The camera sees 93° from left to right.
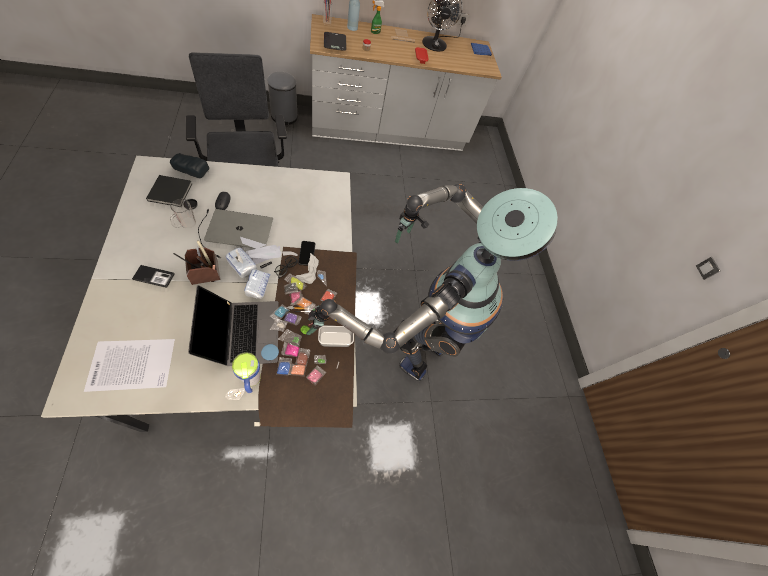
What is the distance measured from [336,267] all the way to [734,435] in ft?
6.698

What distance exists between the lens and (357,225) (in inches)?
118.73

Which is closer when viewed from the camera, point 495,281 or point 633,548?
point 495,281

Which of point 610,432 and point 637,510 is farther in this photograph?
point 610,432

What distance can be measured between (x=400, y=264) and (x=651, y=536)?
2278mm

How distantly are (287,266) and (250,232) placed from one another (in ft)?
0.953

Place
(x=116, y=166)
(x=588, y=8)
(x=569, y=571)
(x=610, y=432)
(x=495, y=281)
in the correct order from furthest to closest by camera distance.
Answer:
1. (x=116, y=166)
2. (x=588, y=8)
3. (x=610, y=432)
4. (x=569, y=571)
5. (x=495, y=281)

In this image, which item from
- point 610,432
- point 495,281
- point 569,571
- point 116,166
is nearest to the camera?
point 495,281

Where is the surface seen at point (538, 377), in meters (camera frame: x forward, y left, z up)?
(2.628, -1.117, -0.647)

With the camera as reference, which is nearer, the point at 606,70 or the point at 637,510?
the point at 637,510

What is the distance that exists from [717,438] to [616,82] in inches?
86.28

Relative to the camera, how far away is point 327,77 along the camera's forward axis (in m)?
2.893

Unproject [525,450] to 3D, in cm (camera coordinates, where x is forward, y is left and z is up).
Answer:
(236.1, -91.9, -105.6)

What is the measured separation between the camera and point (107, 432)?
6.624 feet

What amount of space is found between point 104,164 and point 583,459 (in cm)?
414.3

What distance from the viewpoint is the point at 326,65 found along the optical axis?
281.1 centimetres

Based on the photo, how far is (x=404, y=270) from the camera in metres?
2.879

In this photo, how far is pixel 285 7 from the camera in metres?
2.895

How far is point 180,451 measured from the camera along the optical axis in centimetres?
203.4

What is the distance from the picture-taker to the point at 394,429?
2285 mm

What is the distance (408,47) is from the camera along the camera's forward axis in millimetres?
2935

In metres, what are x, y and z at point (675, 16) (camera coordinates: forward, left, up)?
(2.017, -1.618, 1.507)

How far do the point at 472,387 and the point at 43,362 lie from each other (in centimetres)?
264.7
